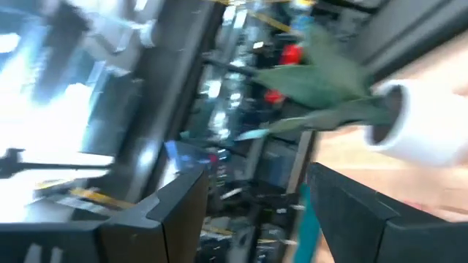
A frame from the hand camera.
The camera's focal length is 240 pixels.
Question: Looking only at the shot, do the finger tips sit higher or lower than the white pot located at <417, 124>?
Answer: Lower

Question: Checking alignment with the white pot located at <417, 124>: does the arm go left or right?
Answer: Right

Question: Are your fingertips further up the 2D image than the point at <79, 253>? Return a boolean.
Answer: True

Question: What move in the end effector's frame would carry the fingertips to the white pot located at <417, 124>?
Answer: Right 7.2 in; down 1.0 in; forward 5.7 in

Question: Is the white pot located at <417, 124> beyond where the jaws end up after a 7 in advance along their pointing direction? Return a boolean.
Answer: False

